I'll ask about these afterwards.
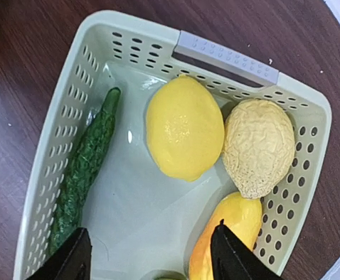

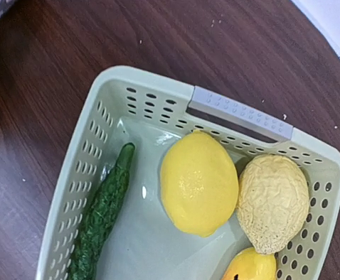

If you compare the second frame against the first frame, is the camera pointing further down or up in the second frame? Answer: Up
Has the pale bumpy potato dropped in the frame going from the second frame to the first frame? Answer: No
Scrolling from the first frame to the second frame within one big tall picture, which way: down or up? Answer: Up
